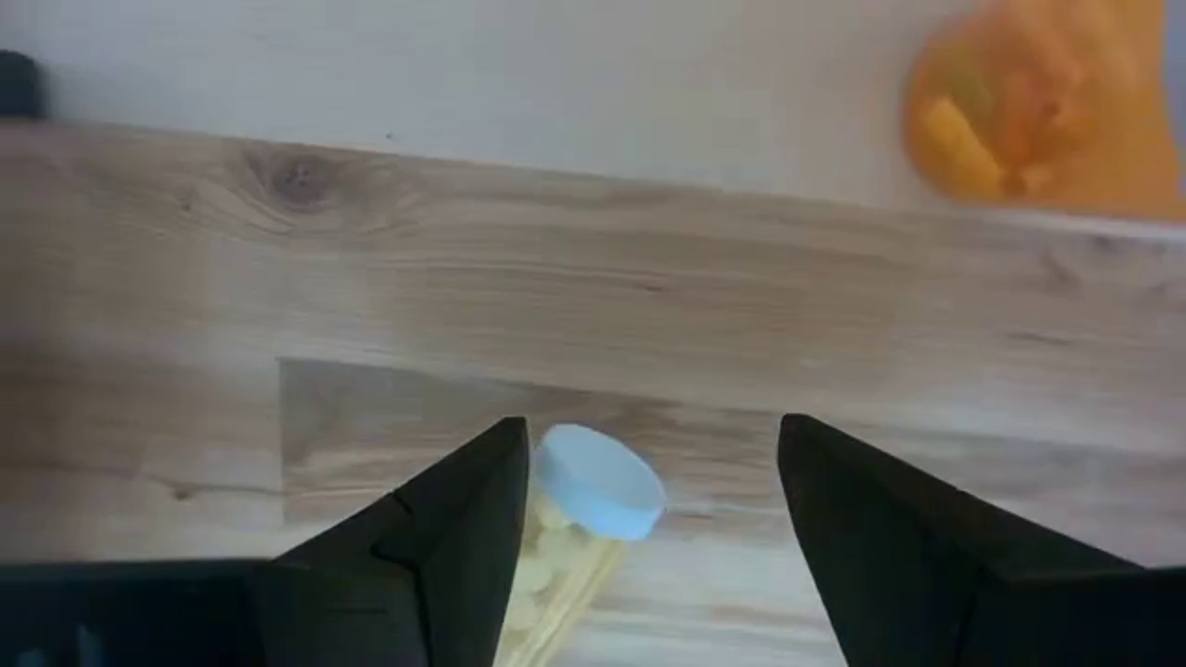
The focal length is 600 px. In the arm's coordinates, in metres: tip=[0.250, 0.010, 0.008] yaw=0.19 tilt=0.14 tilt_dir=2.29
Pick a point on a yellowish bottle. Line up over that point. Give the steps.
Yellowish bottle: pixel (566, 540)
Going straight down, the gripper lands at: (653, 410)
Offset right in the picture ≈ -0.018 m
Offset up in the picture ≈ -0.028 m
Picture right, in the arm's axes = (cos(yaw), sin(yaw)) = (cos(0.19), sin(0.19)) = (0.982, 0.189)
Picture up, in the arm's axes = (-sin(yaw), cos(yaw)) = (-0.189, 0.982)
Move = offset right · picture right + offset up · picture up = -0.018 · (0.982, 0.189) + (-0.028) · (-0.189, 0.982) = (-0.012, -0.031) m
Target = tip + move = (0.250, 0.010) + (-0.012, -0.031) = (0.238, -0.021) m
Distance to move = √((-0.012)² + (-0.031)²) = 0.033 m
Lined up before the move (within 0.02 m)? 0.033 ≥ 0.02, so no
